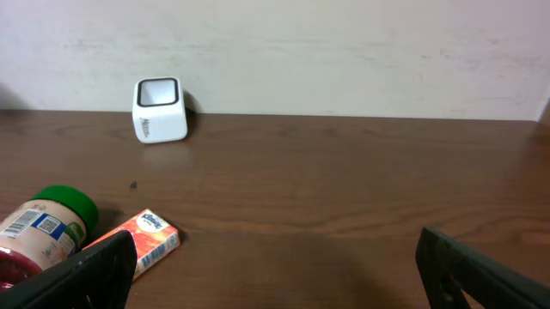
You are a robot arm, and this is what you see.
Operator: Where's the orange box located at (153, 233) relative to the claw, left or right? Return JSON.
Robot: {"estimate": "left"}
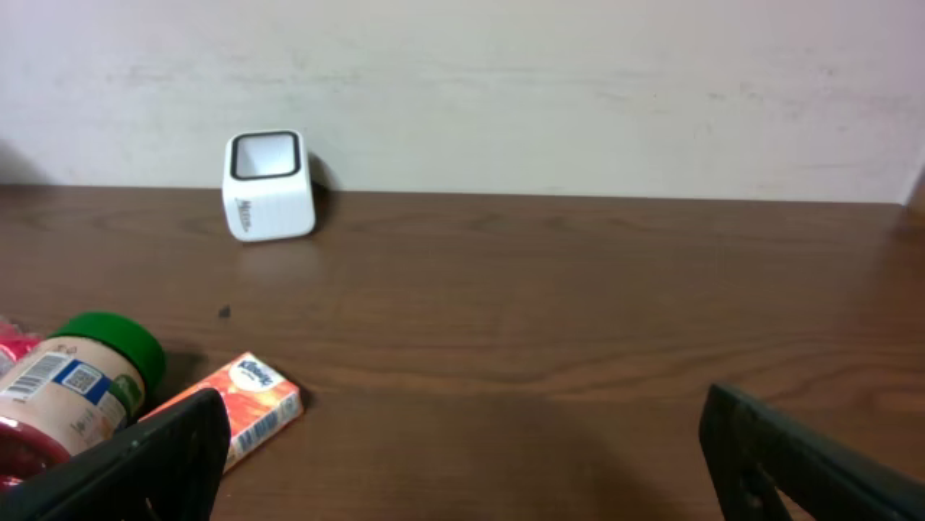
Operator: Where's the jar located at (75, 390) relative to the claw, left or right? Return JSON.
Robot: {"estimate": "left"}
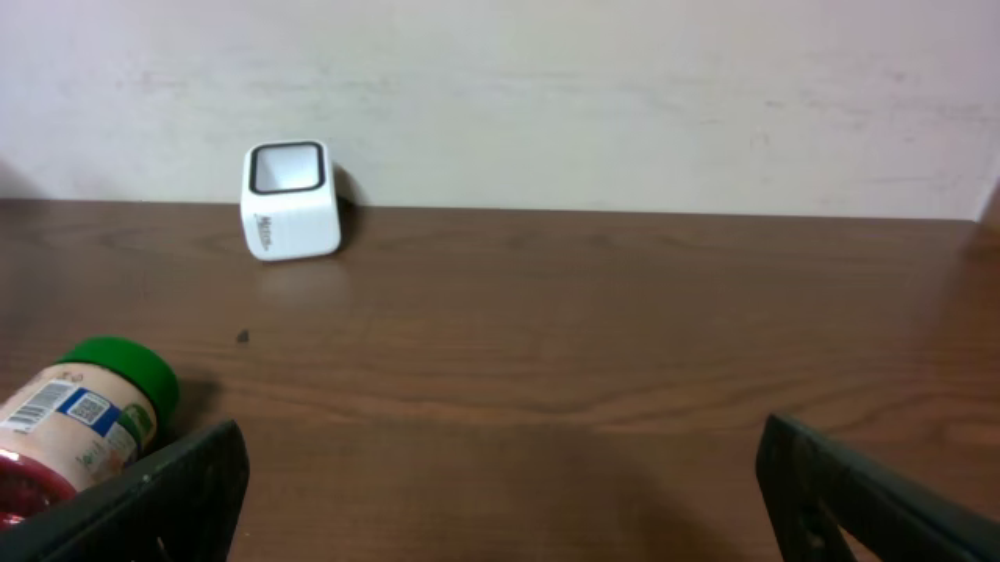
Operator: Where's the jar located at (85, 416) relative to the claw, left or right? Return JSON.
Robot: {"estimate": "left"}
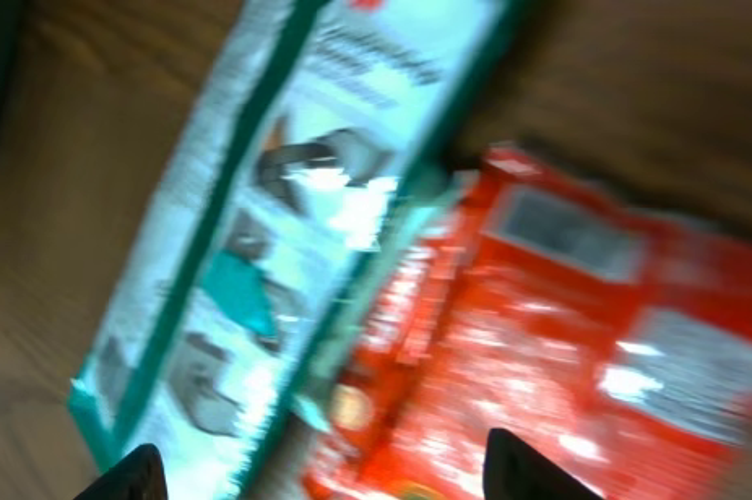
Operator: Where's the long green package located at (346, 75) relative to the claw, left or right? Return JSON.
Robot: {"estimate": "right"}
